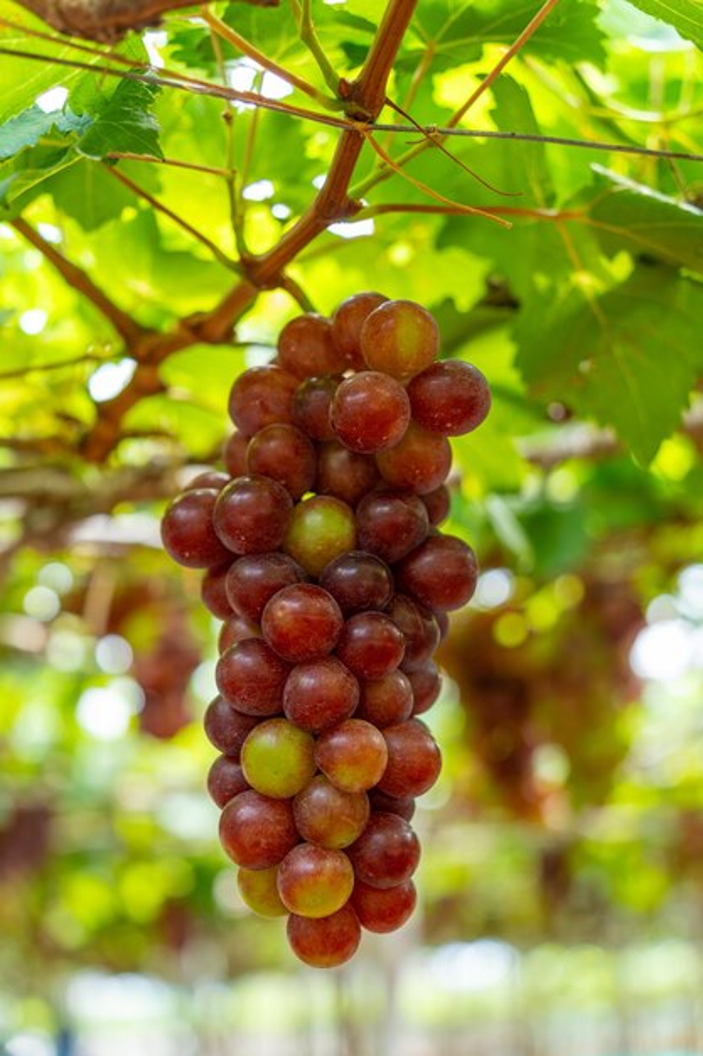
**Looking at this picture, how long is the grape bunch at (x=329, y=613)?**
200 millimetres

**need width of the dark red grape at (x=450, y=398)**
23 millimetres

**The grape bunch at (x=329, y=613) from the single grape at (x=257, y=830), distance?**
66 millimetres

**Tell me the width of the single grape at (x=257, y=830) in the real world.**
23 millimetres

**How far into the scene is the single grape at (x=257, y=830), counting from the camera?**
555 millimetres

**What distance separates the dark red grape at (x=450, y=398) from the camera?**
579 millimetres

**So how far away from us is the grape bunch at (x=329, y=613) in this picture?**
558 millimetres

